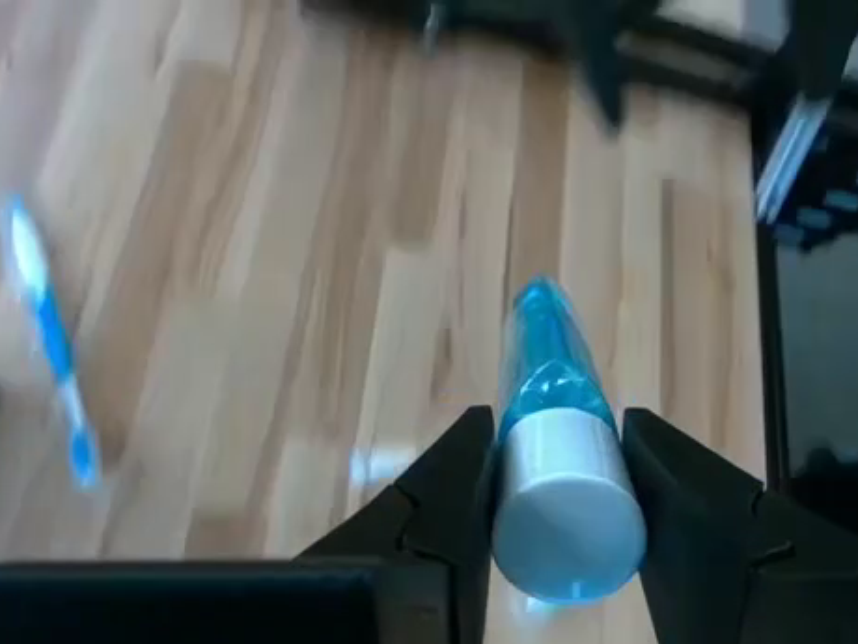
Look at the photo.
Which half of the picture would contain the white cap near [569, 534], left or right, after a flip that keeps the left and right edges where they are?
right
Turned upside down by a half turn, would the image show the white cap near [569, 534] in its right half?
no
